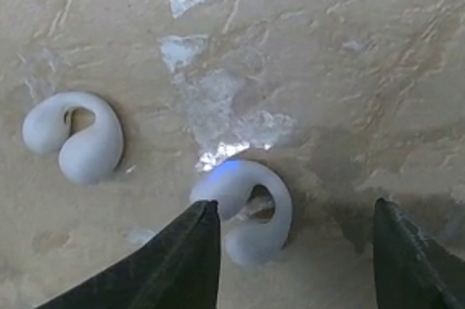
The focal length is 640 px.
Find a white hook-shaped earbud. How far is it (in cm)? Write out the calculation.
Position in the image: (89, 153)
Edges: (40, 104), (118, 163)
Size in the image = sqrt((118 - 40)^2 + (163 - 104)^2) = 98 px
Actual size: about 2.7 cm
Depth = focal length * actual size / size in the image = 640 * 2.7 / 98 = 17.6 cm
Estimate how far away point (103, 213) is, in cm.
18.2
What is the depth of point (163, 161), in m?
0.17
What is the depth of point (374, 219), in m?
0.15
